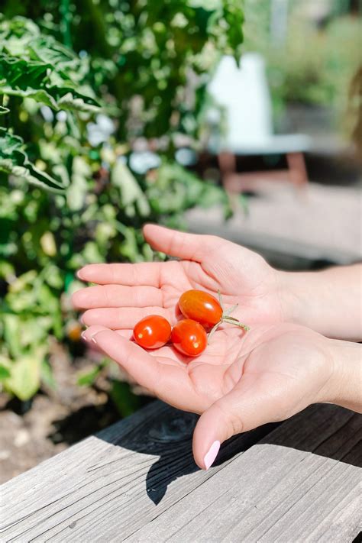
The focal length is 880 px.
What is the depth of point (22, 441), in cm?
76.0
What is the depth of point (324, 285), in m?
0.607
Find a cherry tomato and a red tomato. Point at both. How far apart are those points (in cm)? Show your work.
Cherry tomato: pixel (200, 307), depth ~ 55.5 cm
Red tomato: pixel (189, 337), depth ~ 53.3 cm
Offset across the image ~ 1.9 cm
Depth offset = 55.5 - 53.3 = 2.2 cm
Total distance = sqrt(offset across the image**2 + depth offset**2) = sqrt(1.9**2 + 2.2**2) = 2.9 cm
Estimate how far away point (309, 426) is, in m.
0.526
